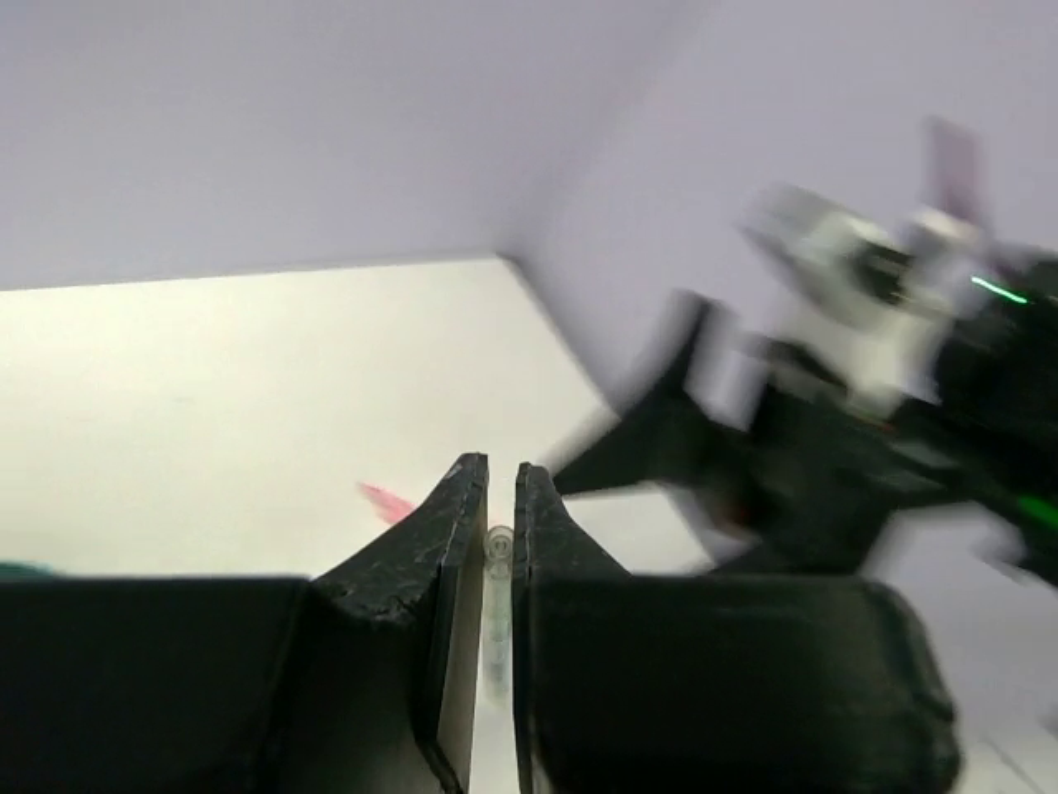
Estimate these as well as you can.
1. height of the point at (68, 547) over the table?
0.0 centimetres.
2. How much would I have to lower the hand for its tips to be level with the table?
44.6 centimetres.
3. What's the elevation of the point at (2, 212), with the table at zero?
8.3 centimetres.
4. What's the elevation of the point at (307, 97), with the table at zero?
22.3 centimetres.
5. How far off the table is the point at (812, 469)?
44.1 centimetres.
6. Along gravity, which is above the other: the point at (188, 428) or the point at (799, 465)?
The point at (799, 465).
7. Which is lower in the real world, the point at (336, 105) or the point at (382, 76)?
The point at (336, 105).
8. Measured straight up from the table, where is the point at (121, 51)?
23.9 centimetres.
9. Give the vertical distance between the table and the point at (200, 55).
24.6 centimetres.
